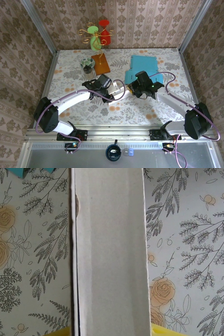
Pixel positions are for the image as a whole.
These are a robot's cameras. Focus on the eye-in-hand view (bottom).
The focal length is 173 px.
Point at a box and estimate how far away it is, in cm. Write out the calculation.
Pixel: (109, 259)
Opposite edges: (77, 270), (147, 267)
Size in pixels = √((147 - 77)² + (270 - 267)²) = 70 px
Actual size ≈ 2.5 cm
Distance from the camera = focal length × actual size / size in pixels = 173 × 2.5 / 70 = 6.2 cm
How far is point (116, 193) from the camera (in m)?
0.064
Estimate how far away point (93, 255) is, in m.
0.062
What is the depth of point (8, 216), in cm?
19.8
